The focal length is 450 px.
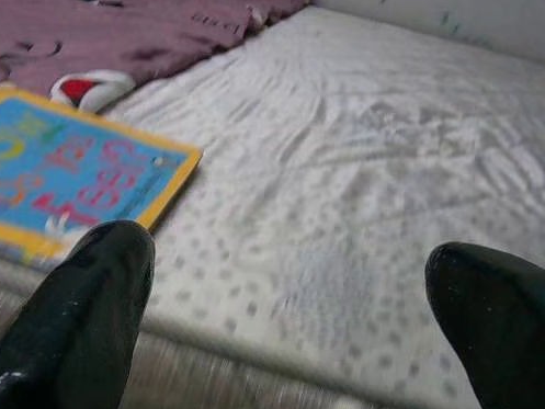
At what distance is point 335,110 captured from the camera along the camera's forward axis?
58.5 cm

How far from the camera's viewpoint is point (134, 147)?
0.37 metres

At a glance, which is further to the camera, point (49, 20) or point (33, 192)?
point (49, 20)

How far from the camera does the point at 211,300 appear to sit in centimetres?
25.4

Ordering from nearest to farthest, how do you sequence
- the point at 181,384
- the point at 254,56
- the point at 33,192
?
1. the point at 181,384
2. the point at 33,192
3. the point at 254,56

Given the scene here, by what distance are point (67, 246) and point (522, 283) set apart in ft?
0.82

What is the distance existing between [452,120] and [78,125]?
505mm

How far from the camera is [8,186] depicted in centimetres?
29.2

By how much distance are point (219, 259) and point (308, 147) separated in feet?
0.71

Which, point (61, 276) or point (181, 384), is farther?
point (181, 384)

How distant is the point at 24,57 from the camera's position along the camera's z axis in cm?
47.5

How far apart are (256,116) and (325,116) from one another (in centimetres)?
9.4

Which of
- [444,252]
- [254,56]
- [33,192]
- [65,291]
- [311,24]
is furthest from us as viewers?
[311,24]

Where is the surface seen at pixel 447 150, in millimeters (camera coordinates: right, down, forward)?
(209, -64, 537)

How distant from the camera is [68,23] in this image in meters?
0.64

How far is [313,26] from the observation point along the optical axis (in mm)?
1067

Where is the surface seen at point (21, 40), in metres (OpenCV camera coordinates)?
(-0.287, -0.187, 0.513)

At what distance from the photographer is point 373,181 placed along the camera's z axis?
42.8cm

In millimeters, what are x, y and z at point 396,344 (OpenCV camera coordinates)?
(71, 81, 252)

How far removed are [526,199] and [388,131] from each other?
0.18 meters

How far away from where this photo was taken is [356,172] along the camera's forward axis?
438 mm

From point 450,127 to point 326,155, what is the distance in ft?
0.82

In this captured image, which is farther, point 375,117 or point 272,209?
point 375,117
